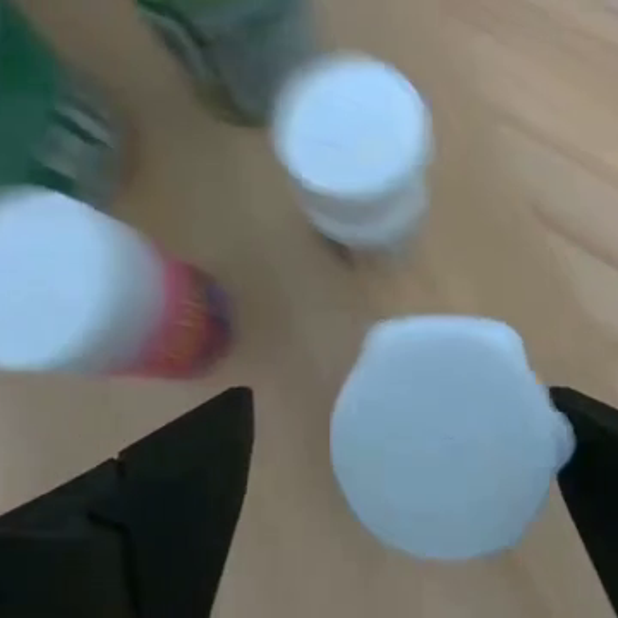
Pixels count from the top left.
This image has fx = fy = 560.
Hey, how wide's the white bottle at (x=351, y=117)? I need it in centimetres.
3 cm

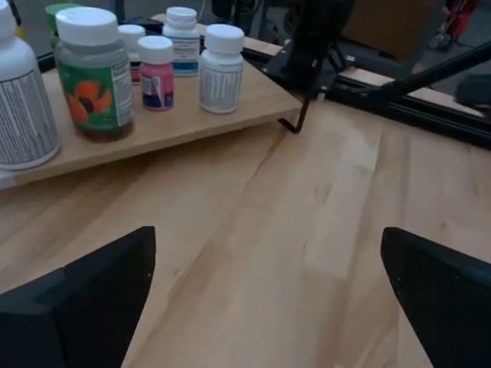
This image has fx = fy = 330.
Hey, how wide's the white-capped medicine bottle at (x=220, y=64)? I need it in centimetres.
5 cm

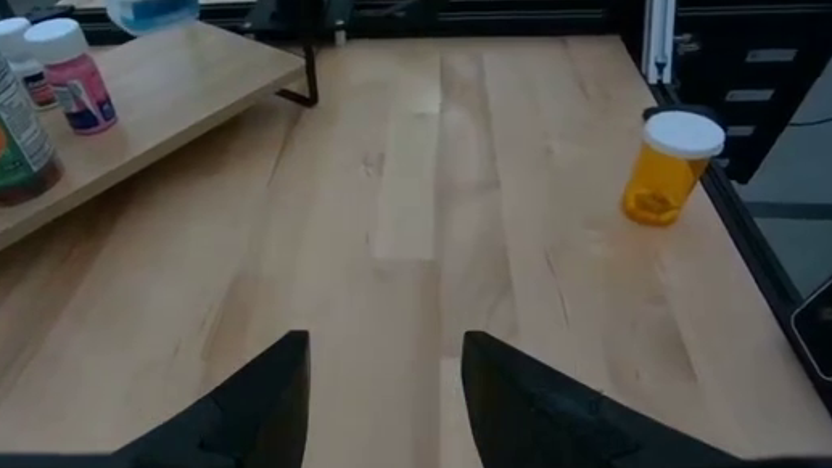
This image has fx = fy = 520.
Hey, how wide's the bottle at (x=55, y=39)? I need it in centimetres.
3 cm

